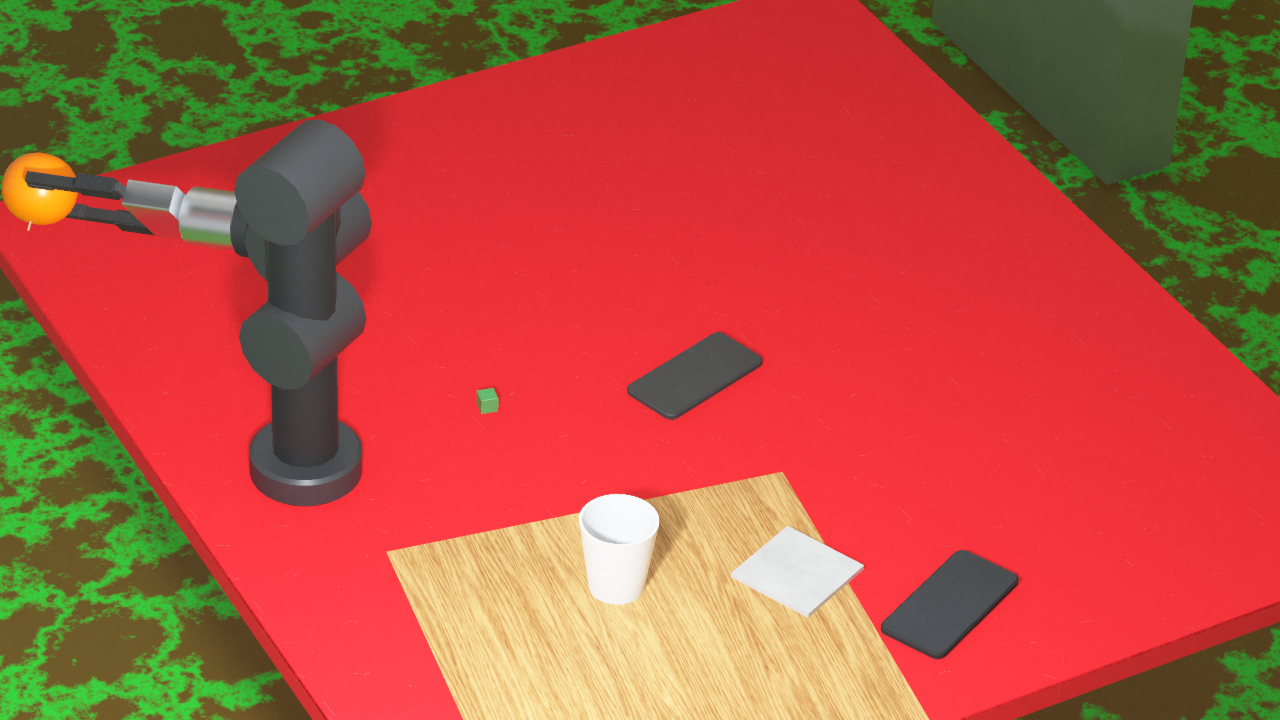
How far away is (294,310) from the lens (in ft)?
12.736

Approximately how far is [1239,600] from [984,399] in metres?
0.392

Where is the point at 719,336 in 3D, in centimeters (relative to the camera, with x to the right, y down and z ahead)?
(8.6, -2.5, 424.6)

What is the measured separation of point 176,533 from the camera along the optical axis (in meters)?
4.926

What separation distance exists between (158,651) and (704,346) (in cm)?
91.2

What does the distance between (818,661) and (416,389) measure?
58.3cm

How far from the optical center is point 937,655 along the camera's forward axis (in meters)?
3.855

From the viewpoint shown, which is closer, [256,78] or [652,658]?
[652,658]

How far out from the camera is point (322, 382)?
12.945ft

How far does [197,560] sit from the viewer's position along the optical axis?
16.032 ft

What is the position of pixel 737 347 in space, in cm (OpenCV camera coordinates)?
(10.5, -1.3, 423.1)

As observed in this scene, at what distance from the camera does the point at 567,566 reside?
12.960 ft

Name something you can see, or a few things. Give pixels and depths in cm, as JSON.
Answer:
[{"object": "phone", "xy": [949, 604], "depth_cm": 391.3}, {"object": "cup", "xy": [617, 546], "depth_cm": 384.5}]

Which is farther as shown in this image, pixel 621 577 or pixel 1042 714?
pixel 1042 714

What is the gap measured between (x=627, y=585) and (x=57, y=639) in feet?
3.680

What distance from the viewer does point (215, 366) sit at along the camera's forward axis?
4.187 metres

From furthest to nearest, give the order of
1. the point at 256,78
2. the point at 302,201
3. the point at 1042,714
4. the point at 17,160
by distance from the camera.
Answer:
the point at 256,78 > the point at 1042,714 > the point at 17,160 > the point at 302,201

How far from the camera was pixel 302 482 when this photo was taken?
13.086ft
